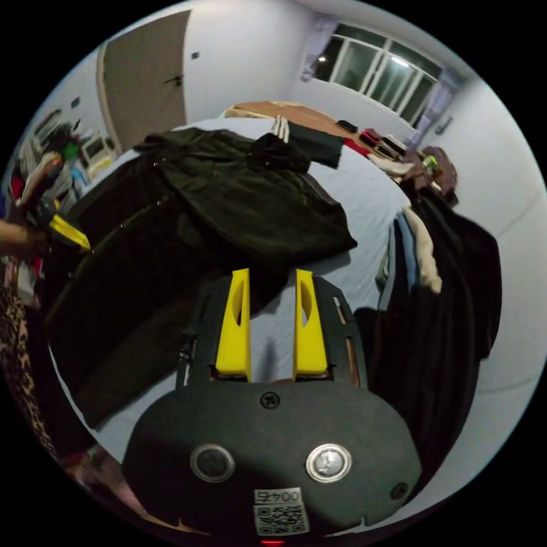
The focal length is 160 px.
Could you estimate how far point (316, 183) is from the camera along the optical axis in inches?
14.52

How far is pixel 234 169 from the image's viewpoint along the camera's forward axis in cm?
33.5

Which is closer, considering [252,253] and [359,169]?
[252,253]

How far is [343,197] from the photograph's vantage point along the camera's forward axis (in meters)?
0.384

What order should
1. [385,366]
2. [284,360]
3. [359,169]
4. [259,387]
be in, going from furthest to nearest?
[359,169] → [284,360] → [385,366] → [259,387]

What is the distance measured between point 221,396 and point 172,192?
39.0 cm

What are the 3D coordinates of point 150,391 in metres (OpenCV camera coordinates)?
(-0.193, 0.183, 0.163)

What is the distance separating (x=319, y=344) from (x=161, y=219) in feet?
1.130

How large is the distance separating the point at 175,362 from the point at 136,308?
0.358ft

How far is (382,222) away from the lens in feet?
1.265

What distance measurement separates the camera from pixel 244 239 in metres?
0.260

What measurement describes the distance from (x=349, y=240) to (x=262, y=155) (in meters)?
0.309

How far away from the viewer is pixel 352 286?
0.941ft

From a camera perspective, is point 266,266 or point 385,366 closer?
point 385,366

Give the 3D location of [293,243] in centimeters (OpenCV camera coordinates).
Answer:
(3.4, -5.2, 26.9)

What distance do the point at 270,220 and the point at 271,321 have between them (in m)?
0.180

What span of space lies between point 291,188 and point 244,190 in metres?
0.106

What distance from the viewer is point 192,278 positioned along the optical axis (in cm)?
23.4

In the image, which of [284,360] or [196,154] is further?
[196,154]

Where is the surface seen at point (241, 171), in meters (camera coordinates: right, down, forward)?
(-0.077, -0.244, 0.335)

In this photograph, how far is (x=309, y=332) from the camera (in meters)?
0.074

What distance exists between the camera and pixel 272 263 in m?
0.249

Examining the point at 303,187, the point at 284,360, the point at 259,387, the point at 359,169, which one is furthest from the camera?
the point at 359,169
